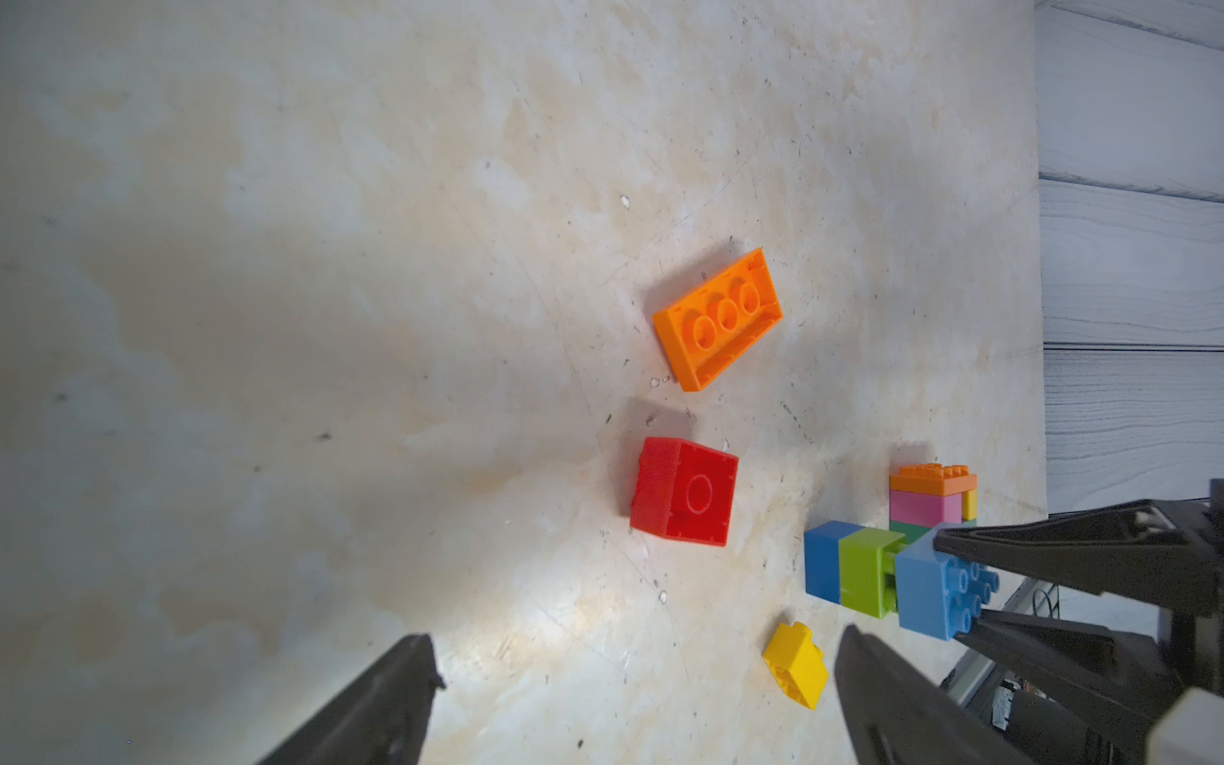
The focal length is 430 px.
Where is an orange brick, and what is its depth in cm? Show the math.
Location: (728, 312)
Opposite edges: (701, 287), (743, 352)
Size in pixels = √((743 - 701)² + (352 - 287)²) = 77 px
Actual size ≈ 3.1 cm
Distance from the camera = focal length × actual size / size in pixels = 430 × 3.1 / 77 = 17.3 cm
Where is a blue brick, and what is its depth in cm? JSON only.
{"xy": [945, 588], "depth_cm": 18.1}
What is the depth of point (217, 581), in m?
0.093
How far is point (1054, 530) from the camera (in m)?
0.179
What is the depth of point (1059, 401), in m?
0.565
